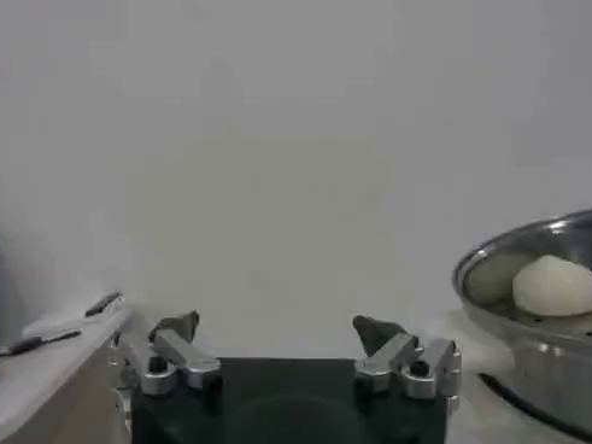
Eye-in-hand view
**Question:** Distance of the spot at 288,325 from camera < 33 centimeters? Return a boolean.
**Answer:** false

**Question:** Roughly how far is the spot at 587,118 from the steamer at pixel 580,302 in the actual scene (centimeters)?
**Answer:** 38.7 centimeters

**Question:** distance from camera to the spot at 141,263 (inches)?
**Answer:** 29.2 inches

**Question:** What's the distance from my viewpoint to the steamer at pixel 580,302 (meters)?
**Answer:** 0.404 meters

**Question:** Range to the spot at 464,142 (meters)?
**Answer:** 0.690 meters

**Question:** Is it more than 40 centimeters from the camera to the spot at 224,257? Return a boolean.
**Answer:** true

